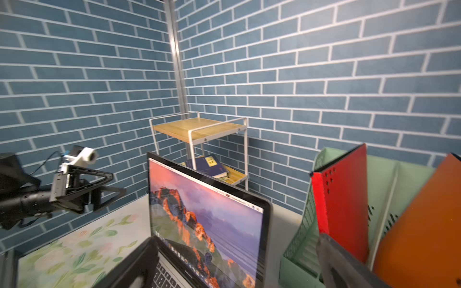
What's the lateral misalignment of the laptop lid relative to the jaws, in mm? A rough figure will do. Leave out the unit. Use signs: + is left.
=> +39
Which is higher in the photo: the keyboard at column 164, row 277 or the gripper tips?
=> the gripper tips
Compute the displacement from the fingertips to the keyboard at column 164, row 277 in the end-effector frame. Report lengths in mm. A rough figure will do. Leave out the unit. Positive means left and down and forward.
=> [+155, +319, +141]
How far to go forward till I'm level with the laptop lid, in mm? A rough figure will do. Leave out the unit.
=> 138
